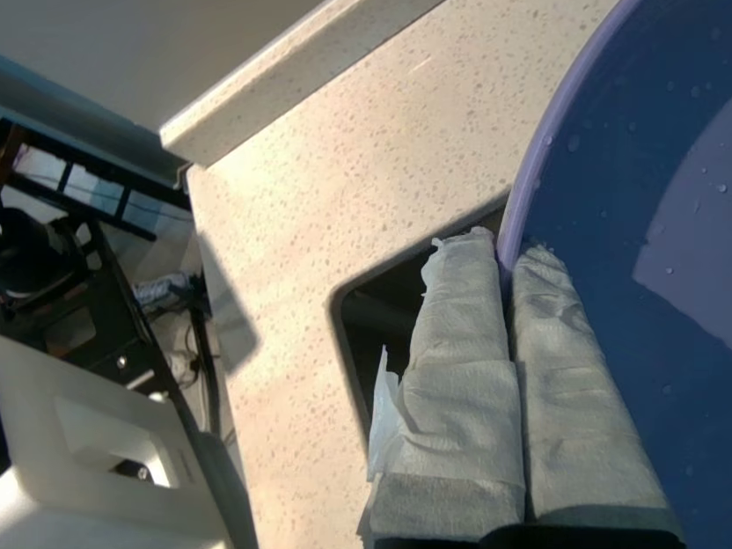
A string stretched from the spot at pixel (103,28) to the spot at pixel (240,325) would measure twenty-one centimetres.
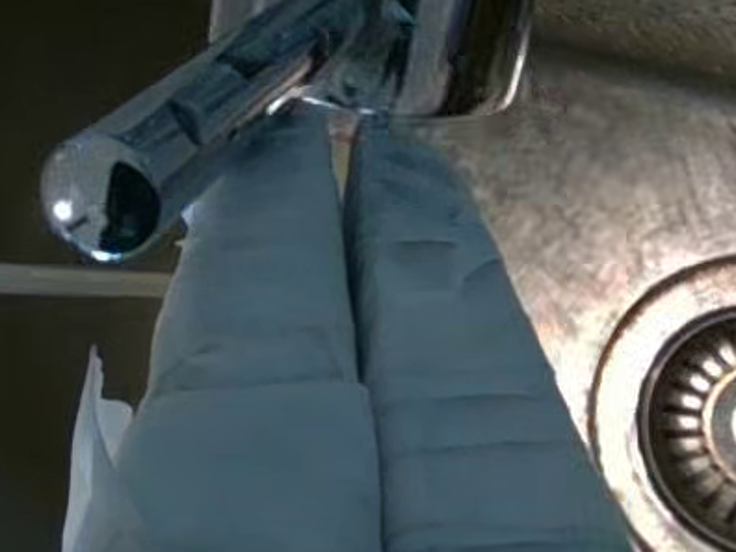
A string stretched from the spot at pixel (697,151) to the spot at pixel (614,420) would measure ten centimetres.
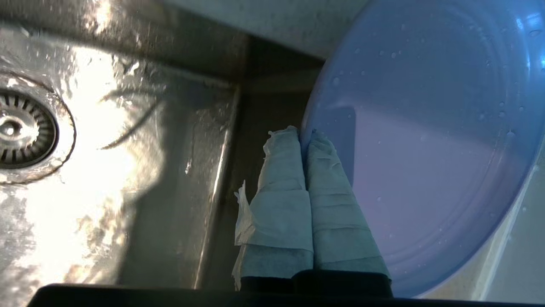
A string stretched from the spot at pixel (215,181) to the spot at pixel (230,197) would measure three centimetres.
